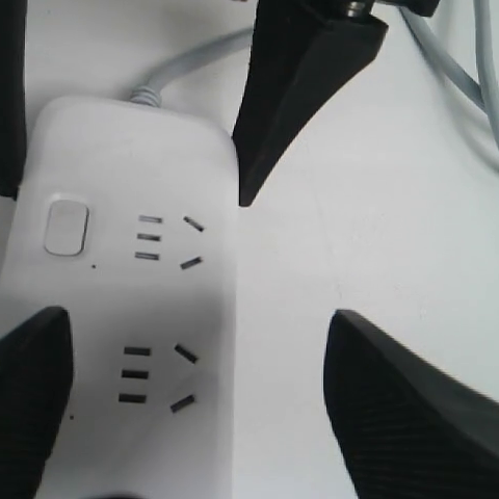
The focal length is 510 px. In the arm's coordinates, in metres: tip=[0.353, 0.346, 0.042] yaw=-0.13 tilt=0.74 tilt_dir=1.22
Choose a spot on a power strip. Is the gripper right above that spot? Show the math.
Power strip: pixel (124, 234)
Spot straight below the gripper: (179, 378)
Offset right in the image ≈ -0.018 m
Offset up in the image ≈ 0.042 m
Image right, in the arm's axes = (cos(yaw), sin(yaw)) = (cos(-0.13), sin(-0.13)) = (0.992, -0.130)
Image up, in the arm's axes = (-sin(yaw), cos(yaw)) = (0.130, 0.992)
Move = offset right × image right + offset up × image up = -0.018 × (0.992, -0.130) + 0.042 × (0.130, 0.992) = (-0.012, 0.044) m
Target = tip + move = (0.353, 0.346) + (-0.012, 0.044) = (0.341, 0.390) m
Distance to move = √((-0.012)² + 0.044²) = 0.046 m
Lined up (within 0.02 m)? 0.046 ≥ 0.02, so no
